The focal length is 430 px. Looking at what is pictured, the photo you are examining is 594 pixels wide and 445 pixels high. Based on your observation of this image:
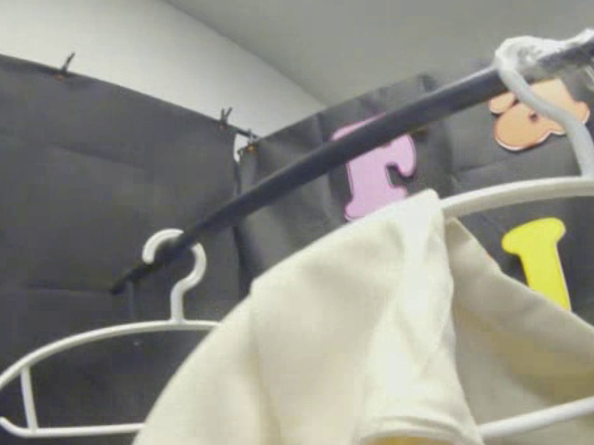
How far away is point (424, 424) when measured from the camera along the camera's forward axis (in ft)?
0.286

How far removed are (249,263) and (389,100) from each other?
666 mm

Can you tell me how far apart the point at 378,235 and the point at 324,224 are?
3.149 feet

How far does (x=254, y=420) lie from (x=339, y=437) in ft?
0.114

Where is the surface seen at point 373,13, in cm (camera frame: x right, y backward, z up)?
(42.1, -239.5, 155.6)

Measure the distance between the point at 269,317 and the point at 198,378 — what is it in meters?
0.043

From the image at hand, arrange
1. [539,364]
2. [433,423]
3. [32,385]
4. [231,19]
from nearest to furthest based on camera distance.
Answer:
[433,423]
[539,364]
[32,385]
[231,19]

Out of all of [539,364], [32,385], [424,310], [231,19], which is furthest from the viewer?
[231,19]

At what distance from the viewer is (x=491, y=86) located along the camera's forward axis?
0.198 meters

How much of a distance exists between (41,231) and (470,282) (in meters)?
0.947

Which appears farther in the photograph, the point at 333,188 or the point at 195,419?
the point at 333,188

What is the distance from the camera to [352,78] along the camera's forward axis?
303.4cm

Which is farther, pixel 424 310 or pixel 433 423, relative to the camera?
pixel 424 310

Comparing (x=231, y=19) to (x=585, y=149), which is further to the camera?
(x=231, y=19)

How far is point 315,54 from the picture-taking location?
9.352 feet

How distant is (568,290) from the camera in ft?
2.187

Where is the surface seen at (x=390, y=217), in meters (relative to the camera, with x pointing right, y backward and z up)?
(0.033, -0.148, 0.002)

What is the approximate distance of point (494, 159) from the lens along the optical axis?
35.25 inches

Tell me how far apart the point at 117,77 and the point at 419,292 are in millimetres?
2072

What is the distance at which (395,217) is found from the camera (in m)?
0.147

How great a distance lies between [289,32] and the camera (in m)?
2.665

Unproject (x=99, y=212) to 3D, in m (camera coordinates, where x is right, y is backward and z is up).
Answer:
(-0.492, -0.970, 0.044)

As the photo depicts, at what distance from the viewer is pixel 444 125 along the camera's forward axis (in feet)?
3.379
